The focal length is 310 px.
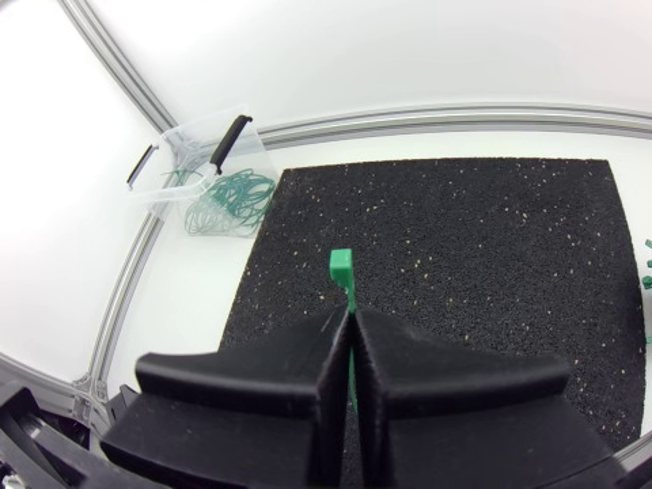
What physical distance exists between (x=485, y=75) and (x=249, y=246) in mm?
521

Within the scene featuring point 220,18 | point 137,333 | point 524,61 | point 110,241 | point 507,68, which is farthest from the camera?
point 110,241

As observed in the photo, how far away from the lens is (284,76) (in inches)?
21.50

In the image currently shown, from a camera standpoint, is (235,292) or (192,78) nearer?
(235,292)

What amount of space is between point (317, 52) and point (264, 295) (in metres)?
0.429

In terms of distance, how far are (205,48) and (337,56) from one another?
281 millimetres

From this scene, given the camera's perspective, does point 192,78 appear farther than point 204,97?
No

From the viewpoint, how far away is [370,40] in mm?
432

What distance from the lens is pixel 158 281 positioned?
2.002 feet

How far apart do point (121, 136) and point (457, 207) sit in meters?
0.758

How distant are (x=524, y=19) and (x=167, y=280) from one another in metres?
0.818

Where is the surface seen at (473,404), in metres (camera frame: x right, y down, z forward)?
(0.020, 0.023, 0.036)

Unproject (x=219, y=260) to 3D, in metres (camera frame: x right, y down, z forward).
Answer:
(-0.202, 0.031, 0.562)

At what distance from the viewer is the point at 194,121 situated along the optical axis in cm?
53.9

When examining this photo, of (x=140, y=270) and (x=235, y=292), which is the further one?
(x=140, y=270)

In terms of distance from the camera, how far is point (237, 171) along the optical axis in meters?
0.490

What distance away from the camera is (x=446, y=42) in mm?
394

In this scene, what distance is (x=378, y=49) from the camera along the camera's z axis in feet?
1.462

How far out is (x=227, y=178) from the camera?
1.546 feet

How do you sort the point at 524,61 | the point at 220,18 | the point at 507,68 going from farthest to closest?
the point at 220,18
the point at 507,68
the point at 524,61

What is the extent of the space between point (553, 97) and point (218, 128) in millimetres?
633

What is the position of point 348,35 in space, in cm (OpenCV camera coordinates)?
(3.0, -35.2, 43.6)

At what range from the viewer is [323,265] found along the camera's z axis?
45.3cm
